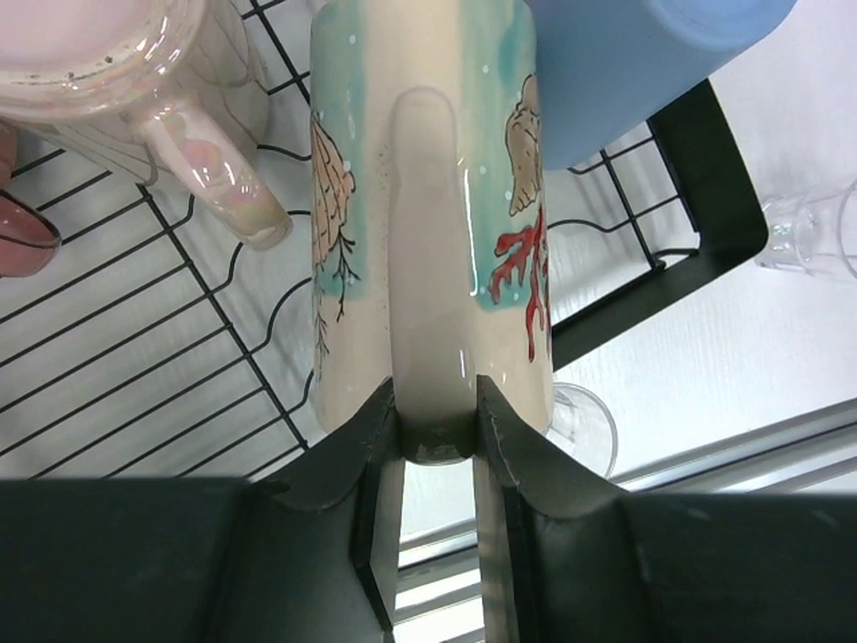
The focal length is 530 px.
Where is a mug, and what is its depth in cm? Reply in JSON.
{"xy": [430, 240], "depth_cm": 13.8}
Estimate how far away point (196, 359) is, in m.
0.257
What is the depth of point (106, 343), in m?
0.250
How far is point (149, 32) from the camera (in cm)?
13.4
